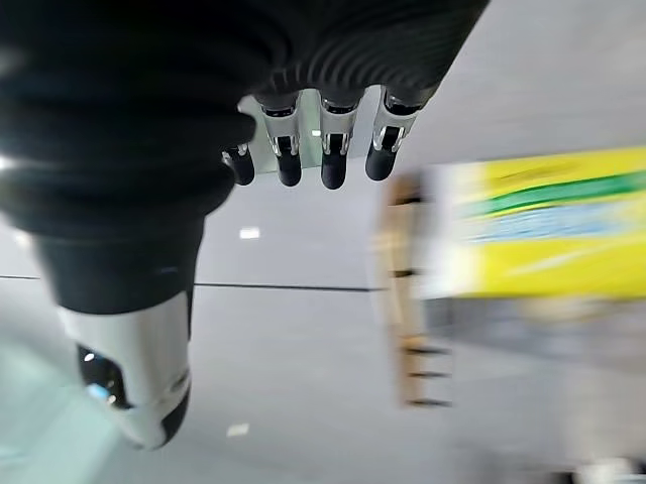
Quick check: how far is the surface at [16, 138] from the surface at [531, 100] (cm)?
roughly 37.6 centimeters
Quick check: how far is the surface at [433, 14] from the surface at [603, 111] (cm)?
roughly 32.3 centimeters
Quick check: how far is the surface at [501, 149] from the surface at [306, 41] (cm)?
roughly 32.8 centimeters
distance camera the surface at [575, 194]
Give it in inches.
roughly 12.8 inches
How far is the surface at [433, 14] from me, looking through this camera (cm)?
roughly 7.3 centimeters
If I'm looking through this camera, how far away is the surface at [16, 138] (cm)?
roughly 4.8 centimeters
